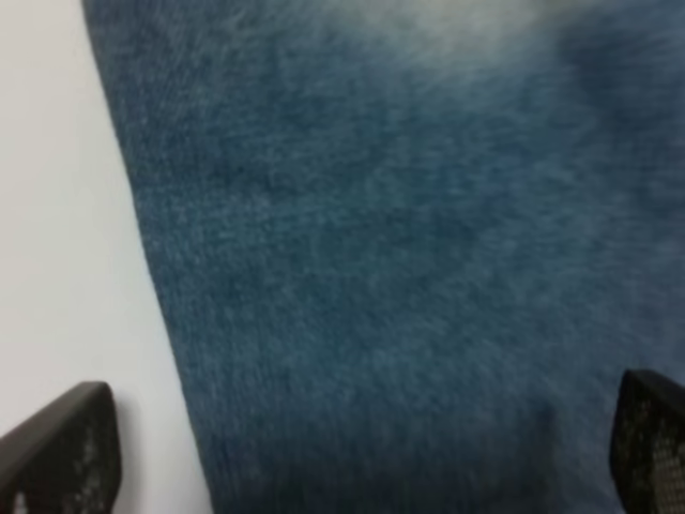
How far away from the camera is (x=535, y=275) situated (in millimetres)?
149

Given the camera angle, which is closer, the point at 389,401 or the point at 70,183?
the point at 70,183

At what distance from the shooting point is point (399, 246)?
14.2 centimetres

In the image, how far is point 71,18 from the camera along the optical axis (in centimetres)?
12.2

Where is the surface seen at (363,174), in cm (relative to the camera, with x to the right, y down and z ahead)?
(0.4, -1.8, 13.7)

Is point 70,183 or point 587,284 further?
point 587,284

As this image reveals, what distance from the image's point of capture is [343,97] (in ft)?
0.437

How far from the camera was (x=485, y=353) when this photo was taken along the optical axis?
151 millimetres

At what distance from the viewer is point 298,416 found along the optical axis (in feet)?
0.479

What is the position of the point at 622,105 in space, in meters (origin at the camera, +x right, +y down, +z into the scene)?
(0.060, -0.033, 0.143)

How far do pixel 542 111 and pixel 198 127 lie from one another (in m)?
0.072

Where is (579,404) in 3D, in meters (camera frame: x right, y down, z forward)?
(0.056, 0.035, 0.157)

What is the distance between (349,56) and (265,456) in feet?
0.290

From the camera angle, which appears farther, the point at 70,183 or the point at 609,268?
the point at 609,268

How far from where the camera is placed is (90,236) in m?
0.131

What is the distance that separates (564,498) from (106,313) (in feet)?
0.382

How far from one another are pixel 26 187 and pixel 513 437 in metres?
0.120

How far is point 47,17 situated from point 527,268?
11.0 centimetres

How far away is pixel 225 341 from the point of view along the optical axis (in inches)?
5.51

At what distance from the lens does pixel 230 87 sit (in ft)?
0.423

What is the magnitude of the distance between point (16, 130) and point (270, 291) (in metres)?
0.058
